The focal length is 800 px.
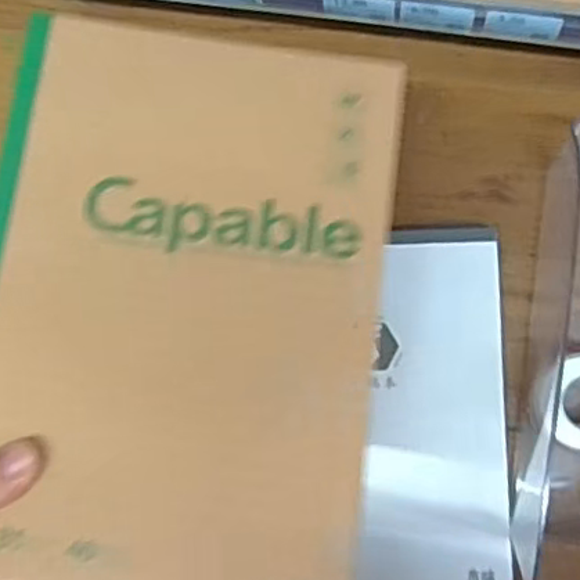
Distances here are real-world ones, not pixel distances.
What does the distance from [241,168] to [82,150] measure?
0.239ft

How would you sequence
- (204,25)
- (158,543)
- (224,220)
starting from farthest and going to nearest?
1. (204,25)
2. (224,220)
3. (158,543)

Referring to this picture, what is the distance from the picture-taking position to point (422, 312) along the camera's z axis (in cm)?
56.4

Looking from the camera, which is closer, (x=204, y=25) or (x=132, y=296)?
(x=132, y=296)

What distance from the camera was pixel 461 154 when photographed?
59.1cm

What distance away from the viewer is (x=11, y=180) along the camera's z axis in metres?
0.359

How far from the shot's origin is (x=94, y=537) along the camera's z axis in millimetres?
324

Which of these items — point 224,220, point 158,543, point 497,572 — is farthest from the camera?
point 497,572

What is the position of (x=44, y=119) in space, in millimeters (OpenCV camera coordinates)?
(-112, -78, 364)

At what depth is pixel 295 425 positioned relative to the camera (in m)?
0.331

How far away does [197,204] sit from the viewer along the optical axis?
1.186ft

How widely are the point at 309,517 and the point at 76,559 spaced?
0.094 metres

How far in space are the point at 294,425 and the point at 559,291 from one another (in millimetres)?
314

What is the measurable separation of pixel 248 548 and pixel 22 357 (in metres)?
0.124

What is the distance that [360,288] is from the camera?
350 mm

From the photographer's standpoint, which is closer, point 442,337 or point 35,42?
point 35,42

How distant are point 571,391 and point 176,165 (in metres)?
0.338

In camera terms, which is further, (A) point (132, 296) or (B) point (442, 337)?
(B) point (442, 337)

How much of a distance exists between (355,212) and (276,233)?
0.037 meters

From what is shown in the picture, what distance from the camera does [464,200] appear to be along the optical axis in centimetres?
59.1

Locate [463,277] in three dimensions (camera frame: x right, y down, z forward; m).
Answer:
(0.121, -0.009, 0.558)

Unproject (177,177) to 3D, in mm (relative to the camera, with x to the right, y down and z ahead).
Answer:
(-51, -52, 363)

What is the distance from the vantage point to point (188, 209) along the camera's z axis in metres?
0.361
